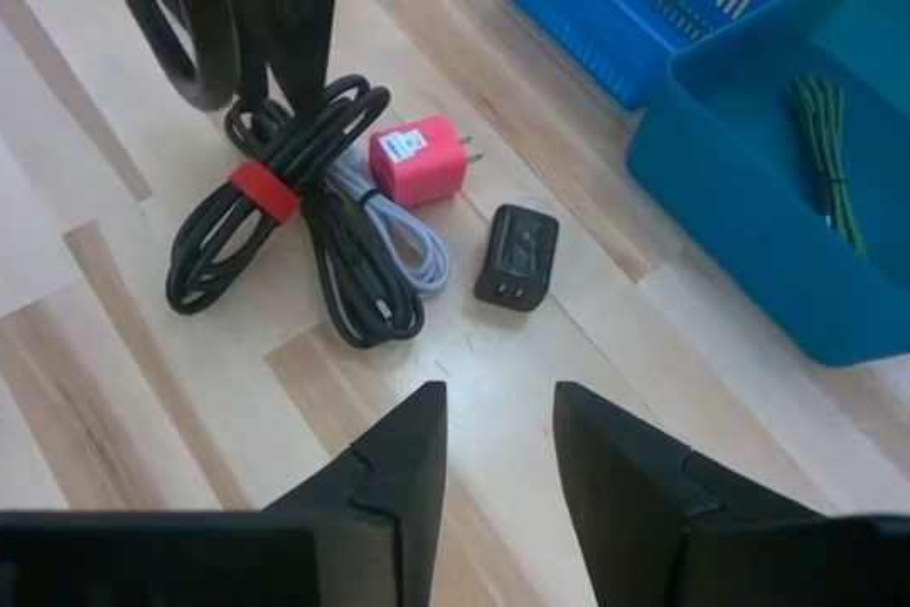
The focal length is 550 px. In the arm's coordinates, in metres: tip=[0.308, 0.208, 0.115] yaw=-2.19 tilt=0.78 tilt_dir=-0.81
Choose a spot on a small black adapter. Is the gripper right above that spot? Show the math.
Small black adapter: pixel (518, 268)
Where the gripper would land: (416, 476)
Gap right in the picture ≈ 0.040 m
Gap up in the picture ≈ 0.086 m
Picture right, in the arm's axes = (cos(yaw), sin(yaw)) = (cos(-2.19), sin(-2.19)) = (-0.580, -0.814)
Picture up, in the arm's axes = (-sin(yaw), cos(yaw)) = (0.814, -0.580)
Move = gap right × picture right + gap up × picture up = 0.040 × (-0.580, -0.814) + 0.086 × (0.814, -0.580) = (0.047, -0.082) m
New position = tip + move = (0.308, 0.208) + (0.047, -0.082) = (0.355, 0.126) m
Length of the move = √(0.047² + (-0.082)²) = 0.095 m
Lined up (within 0.02 m)? 0.095 ≥ 0.02, so no
